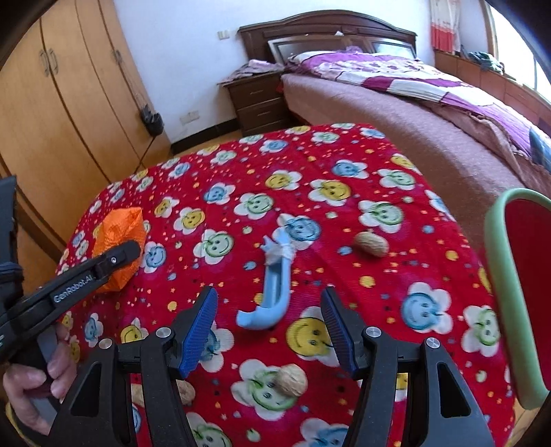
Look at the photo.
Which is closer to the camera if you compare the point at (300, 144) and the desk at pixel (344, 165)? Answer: desk at pixel (344, 165)
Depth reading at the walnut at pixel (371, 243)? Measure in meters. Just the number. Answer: 0.135
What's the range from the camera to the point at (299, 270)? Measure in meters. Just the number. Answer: 0.147
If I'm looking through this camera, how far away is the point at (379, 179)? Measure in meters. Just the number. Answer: 0.187
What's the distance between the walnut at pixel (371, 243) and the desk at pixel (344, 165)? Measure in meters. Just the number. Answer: 0.113
